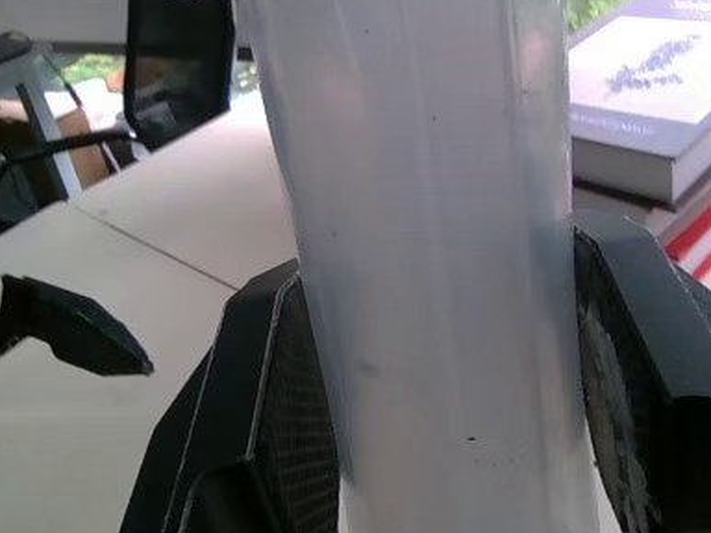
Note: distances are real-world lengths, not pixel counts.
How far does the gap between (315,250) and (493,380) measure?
0.084 feet

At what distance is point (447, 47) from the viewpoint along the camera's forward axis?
2.83 inches

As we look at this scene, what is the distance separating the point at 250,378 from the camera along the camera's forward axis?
74 millimetres

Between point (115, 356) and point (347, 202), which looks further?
point (115, 356)

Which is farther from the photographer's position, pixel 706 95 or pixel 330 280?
pixel 706 95

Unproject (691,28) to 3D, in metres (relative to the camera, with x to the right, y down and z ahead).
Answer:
(0.205, -0.145, 0.430)

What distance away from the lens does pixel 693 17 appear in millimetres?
440

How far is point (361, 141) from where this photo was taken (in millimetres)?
76

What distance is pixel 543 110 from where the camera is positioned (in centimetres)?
7.7

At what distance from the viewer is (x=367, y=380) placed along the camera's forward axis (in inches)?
3.50

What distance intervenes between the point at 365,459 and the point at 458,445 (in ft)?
0.043

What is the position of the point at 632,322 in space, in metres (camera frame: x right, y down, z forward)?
(0.026, 0.005, 0.069)

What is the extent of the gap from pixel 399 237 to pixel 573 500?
0.145 feet

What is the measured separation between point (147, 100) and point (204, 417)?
1.245 meters

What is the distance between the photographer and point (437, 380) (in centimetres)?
8.5

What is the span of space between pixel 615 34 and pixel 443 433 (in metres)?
0.429

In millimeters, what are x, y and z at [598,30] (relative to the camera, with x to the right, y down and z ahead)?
(158, -153, 461)

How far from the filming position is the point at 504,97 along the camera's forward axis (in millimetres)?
75

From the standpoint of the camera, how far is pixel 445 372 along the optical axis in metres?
0.085

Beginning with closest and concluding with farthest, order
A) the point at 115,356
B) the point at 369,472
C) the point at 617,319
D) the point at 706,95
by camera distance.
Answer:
the point at 617,319 → the point at 369,472 → the point at 115,356 → the point at 706,95

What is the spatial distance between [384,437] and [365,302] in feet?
0.062

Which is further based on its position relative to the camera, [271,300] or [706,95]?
[706,95]

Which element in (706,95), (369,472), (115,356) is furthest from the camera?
(706,95)
